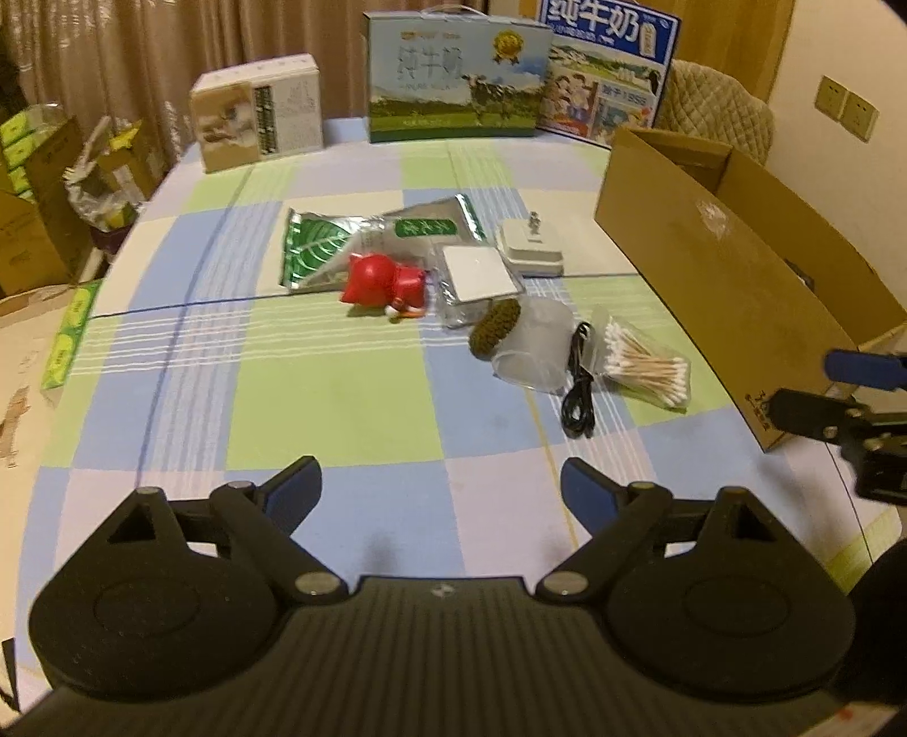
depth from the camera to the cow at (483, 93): 21 inches
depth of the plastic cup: 12 inches
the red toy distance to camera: 13 inches
